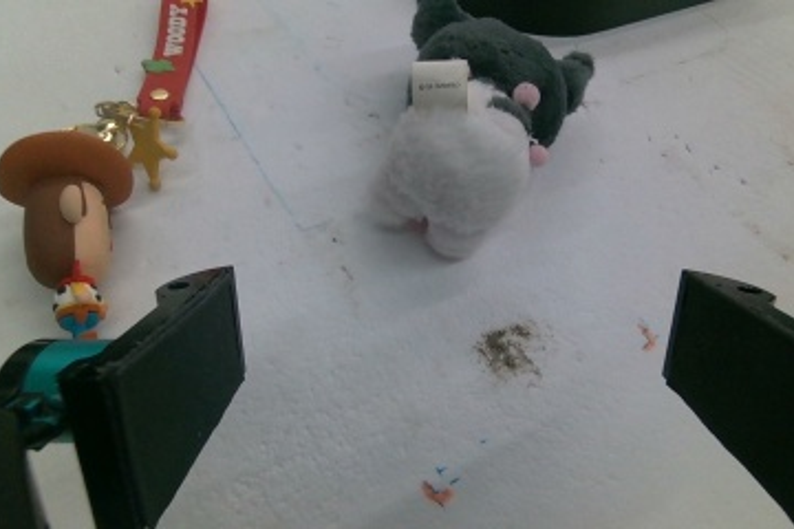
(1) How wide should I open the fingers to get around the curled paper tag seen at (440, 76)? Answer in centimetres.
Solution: 1.6 cm
